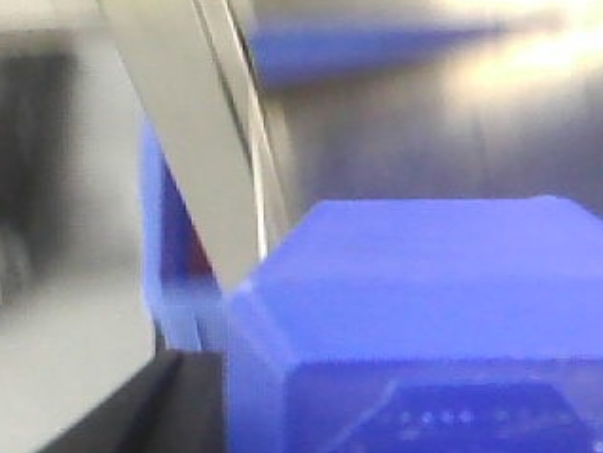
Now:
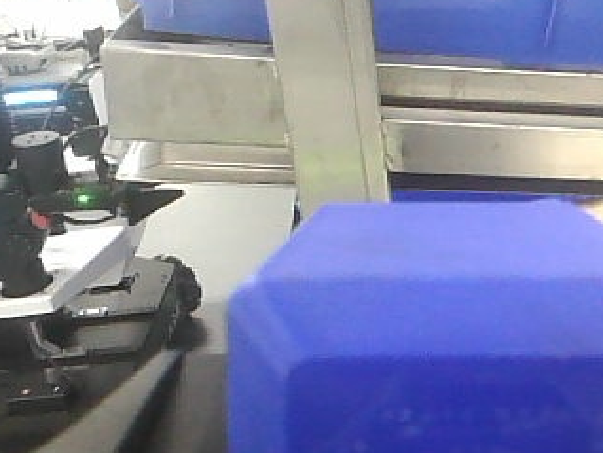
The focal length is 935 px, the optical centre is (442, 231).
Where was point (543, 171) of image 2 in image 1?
[436, 6]
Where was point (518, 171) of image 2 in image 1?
[404, 6]
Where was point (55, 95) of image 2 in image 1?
out of view
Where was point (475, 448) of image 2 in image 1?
moved
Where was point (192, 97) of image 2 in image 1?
out of view
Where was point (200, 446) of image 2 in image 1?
on the gripper
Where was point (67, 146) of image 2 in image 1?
out of view
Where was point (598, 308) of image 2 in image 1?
moved
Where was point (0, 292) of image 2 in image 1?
out of view
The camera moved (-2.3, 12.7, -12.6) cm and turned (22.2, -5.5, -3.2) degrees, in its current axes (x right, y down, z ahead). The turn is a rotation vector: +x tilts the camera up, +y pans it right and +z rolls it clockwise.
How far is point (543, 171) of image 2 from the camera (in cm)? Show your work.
In image 1: (436, 6)
Lens distortion: small
Without the rotation = (436, 6) rotated by (-22.2, 5.5, 3.2) degrees = (529, 376)
Shift in y = 376 - 171 = 205 px
Pixels from centre = 376 - 231 = 145 px
Depth = (focal length · move down - pixels from centre · move ahead) / shift = (935 · 12.7 - 145 · (-12.6)) / 205 = (11874.5 - (-1827)) / 205 = 13701.5 / 205 = 66.8 cm
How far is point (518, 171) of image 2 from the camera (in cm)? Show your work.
In image 1: (404, 6)
Lens distortion: small
Without the rotation = (404, 6) rotated by (-22.2, 5.5, 3.2) degrees = (497, 374)
Shift in y = 374 - 171 = 203 px
Pixels from centre = 374 - 231 = 143 px
Depth = (focal length · move down - pixels from centre · move ahead) / shift = (935 · 12.7 - 143 · (-12.6)) / 203 = (11874.5 - (-1801.8)) / 203 = 13676.3 / 203 = 67.4 cm
